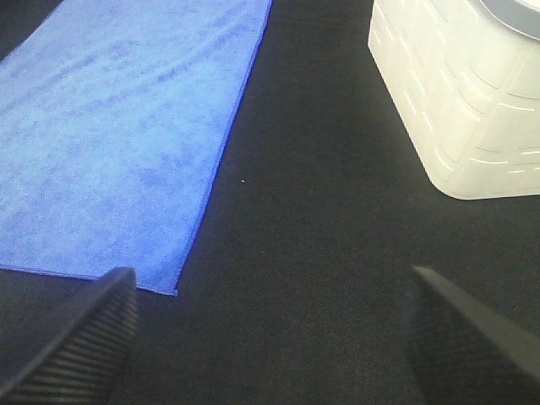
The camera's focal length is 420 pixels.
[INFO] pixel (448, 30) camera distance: 14.8 inches
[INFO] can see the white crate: YES
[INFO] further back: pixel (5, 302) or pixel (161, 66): pixel (161, 66)
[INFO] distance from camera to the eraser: no eraser visible
